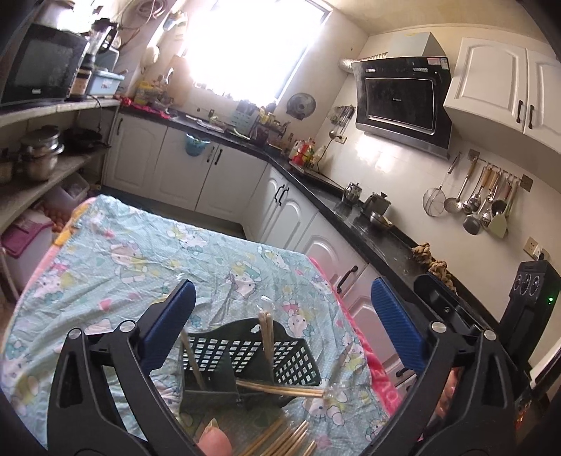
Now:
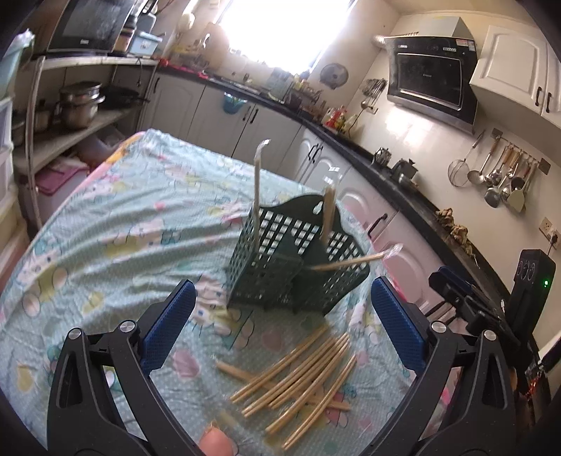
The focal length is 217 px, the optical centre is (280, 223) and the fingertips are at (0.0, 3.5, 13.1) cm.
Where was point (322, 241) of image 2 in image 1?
[264, 355]
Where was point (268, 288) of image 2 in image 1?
[216, 398]
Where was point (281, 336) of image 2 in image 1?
[234, 436]
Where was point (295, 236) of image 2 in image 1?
[234, 354]
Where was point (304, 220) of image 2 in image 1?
[242, 340]
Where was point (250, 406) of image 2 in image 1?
out of view
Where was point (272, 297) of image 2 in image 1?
[223, 403]
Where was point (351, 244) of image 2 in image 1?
[301, 347]
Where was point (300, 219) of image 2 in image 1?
[237, 340]
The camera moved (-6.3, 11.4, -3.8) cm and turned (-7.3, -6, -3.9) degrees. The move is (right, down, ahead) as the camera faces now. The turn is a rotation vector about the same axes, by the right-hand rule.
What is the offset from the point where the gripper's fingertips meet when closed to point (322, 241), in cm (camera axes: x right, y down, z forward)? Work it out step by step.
In image 1: (264, 355)
Lens distortion: too large to triangulate
Depth by eye ≈ 30.2 cm
Right of the camera = (x − centre x) × depth / focal length = (322 − 280) × 30.2 / 217 = 5.8 cm
Down from the camera = (y − centre y) × depth / focal length = (241 − 223) × 30.2 / 217 = 2.5 cm
From the fingertips = (right, down, depth) − fingertips = (5.8, 2.5, 30.2) − (0.0, 3.5, 13.1) = (5.8, -1.0, 17.1) cm
Is that point where the fingertips would close? no
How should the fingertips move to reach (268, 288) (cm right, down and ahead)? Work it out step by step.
In image 1: (216, 398)
Lens distortion: too large to triangulate
Depth by eye ≈ 26.6 cm
Right of the camera ≈ -1.5 cm
Down from the camera ≈ 8.2 cm
From the fingertips = (right, down, depth) − fingertips = (-1.5, 8.2, 26.6) − (0.0, 3.5, 13.1) = (-1.5, 4.7, 13.5) cm
Is that point where the fingertips would close? no
